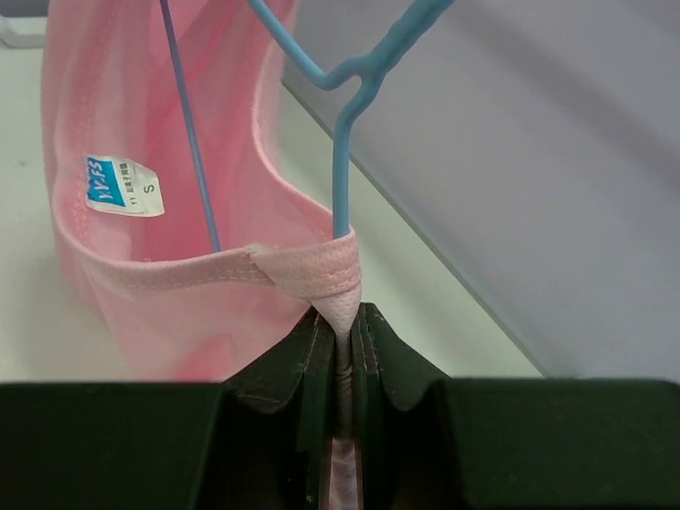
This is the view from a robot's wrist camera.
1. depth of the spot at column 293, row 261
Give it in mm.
The spot at column 293, row 261 sits about 115mm away.
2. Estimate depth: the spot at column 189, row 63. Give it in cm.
Depth: 20.5cm.
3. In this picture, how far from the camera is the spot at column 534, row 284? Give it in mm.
Estimated at 596mm.
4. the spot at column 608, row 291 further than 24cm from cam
yes
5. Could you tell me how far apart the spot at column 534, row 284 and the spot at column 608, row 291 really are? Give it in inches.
Around 3.5in, point to point.
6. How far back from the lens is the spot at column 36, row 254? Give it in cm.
Depth: 39.3cm.
